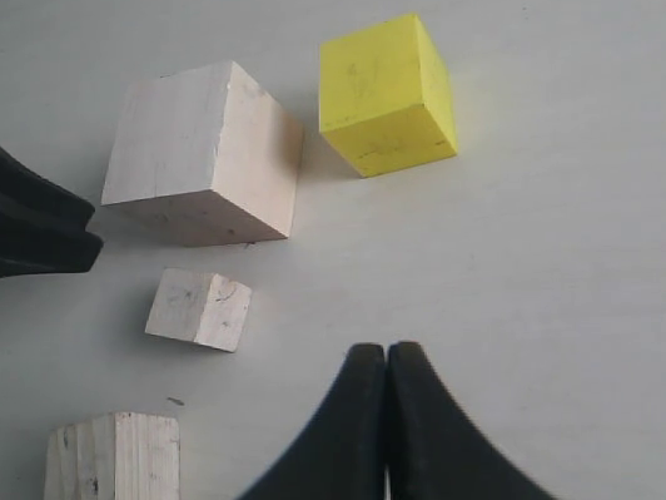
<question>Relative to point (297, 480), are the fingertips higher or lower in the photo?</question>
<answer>The fingertips are higher in the photo.</answer>
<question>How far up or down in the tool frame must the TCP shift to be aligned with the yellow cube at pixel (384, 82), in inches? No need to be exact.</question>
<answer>It's 1 inch up in the gripper's frame.</answer>
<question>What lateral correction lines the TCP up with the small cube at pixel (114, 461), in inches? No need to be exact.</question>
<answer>Looks like 5 inches left.</answer>
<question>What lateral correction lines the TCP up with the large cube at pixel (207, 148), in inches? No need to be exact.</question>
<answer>Looks like 4 inches left.</answer>
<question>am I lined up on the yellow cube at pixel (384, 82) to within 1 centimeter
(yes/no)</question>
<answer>No</answer>
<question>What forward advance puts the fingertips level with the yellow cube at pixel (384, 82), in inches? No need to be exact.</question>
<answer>9 inches along the approach axis.</answer>
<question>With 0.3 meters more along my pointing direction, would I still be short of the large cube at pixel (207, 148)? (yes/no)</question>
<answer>No</answer>
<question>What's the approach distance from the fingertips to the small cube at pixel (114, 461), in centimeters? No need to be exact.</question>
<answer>Close to 16 centimeters.</answer>
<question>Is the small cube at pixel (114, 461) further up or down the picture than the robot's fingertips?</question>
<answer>In the picture, the small cube at pixel (114, 461) appears further down.</answer>
